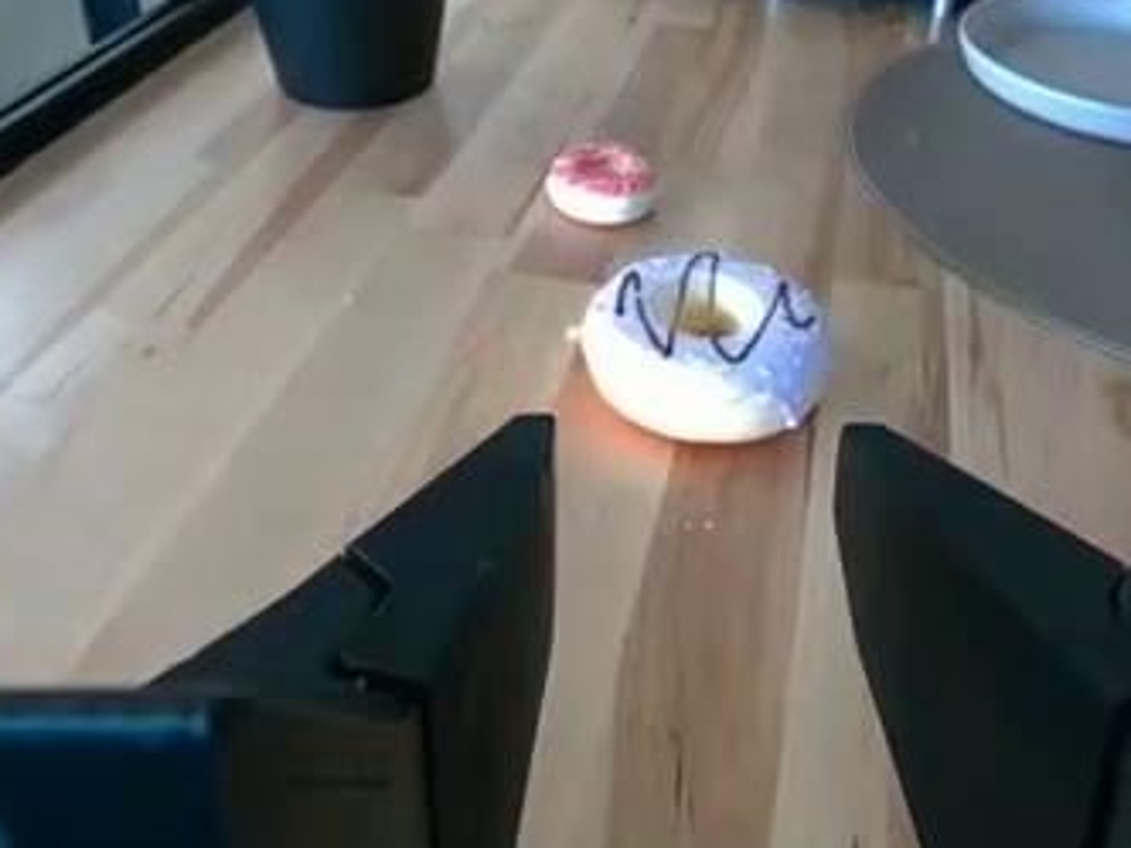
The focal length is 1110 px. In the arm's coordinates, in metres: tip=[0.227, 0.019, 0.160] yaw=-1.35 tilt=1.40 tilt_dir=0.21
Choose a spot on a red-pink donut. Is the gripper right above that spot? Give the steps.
Red-pink donut: pixel (601, 178)
Going straight down, the gripper lands: below the image
Offset right in the image ≈ -0.014 m
Offset up in the image ≈ 0.367 m
Image right, in the arm's axes = (cos(yaw), sin(yaw)) = (cos(-1.35), sin(-1.35)) = (0.219, -0.976)
Image up, in the arm's axes = (-sin(yaw), cos(yaw)) = (0.976, 0.219)
Move = offset right × image right + offset up × image up = -0.014 × (0.219, -0.976) + 0.367 × (0.976, 0.219) = (0.355, 0.094) m
New position = tip + move = (0.227, 0.019) + (0.355, 0.094) = (0.582, 0.113) m
Length of the move = √(0.355² + 0.094²) = 0.367 m
Lined up (within 0.02 m)? 0.367 ≥ 0.02, so no
